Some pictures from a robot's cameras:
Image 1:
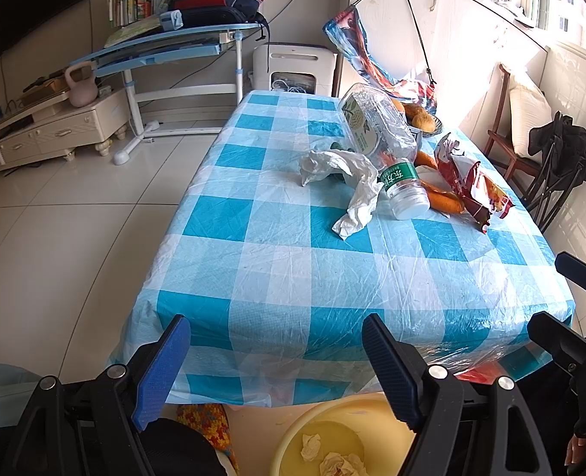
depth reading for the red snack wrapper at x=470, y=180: 250 millimeters.
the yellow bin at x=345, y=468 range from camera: 355 millimeters.
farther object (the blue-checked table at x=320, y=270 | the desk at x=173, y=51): The desk.
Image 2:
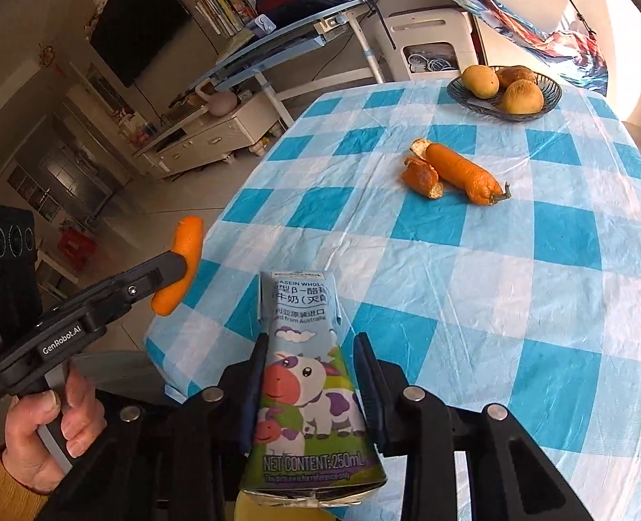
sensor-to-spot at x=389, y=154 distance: 275 millimeters.
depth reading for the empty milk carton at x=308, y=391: 89 millimeters.
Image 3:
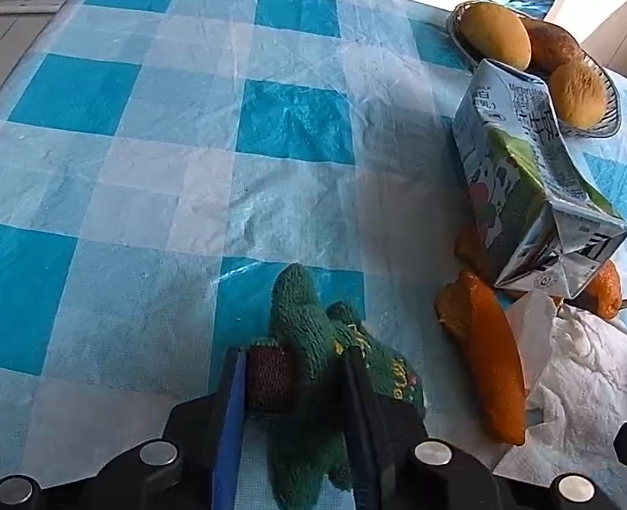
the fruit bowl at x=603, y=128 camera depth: 280 millimeters.
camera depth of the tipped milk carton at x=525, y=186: 158 millimeters.
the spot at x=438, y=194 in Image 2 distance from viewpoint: 207 millimeters.
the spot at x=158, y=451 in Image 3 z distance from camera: 76 millimeters.
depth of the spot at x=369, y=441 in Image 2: 73 millimeters.
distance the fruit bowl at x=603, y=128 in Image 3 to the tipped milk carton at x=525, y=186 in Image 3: 186 millimeters.
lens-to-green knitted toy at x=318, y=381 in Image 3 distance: 123 millimeters.
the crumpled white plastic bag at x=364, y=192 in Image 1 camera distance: 234 millimeters.
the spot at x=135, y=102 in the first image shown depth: 1088 millimeters.
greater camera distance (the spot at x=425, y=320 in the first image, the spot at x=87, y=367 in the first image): The spot at x=87, y=367 in the first image.
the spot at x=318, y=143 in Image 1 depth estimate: 356 millimeters.
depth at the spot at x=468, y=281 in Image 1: 208 millimeters.
